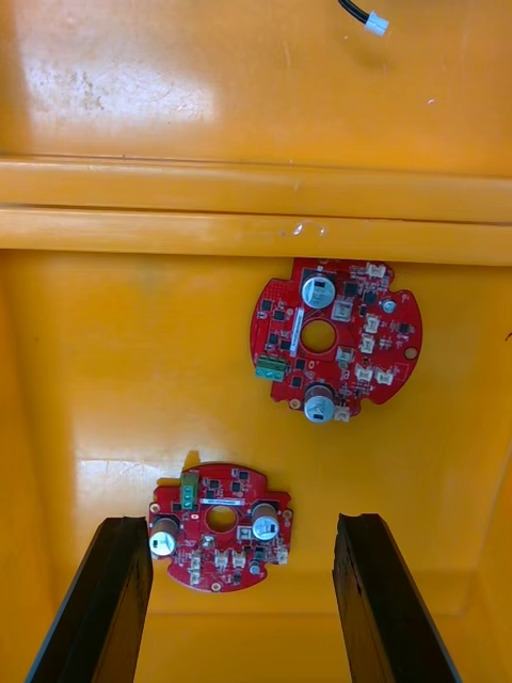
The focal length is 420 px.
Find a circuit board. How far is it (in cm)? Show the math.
Pixel: (378, 339)
Endpoints: (251, 340), (421, 340)
Apparent size = 421 − 251 = 170 px
Actual size ≈ 9.1 cm
Distance from the camera = focal length × actual size ÷ apparent size = 420 × 9.1 ÷ 170 = 22.5 cm
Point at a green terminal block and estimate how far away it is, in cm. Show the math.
Pixel: (266, 368)
Endpoints: (256, 365), (285, 372)
Apparent size = √((285 − 256)² + (372 − 365)²) = 30 px
Actual size ≈ 1.6 cm
Distance from the camera = focal length × actual size ÷ apparent size = 420 × 1.6 ÷ 30 = 22.4 cm
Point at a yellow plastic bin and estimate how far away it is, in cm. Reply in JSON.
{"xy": [128, 295], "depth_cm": 22.6}
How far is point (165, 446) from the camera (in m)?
0.257
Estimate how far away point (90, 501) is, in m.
0.270
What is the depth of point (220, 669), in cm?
27.9
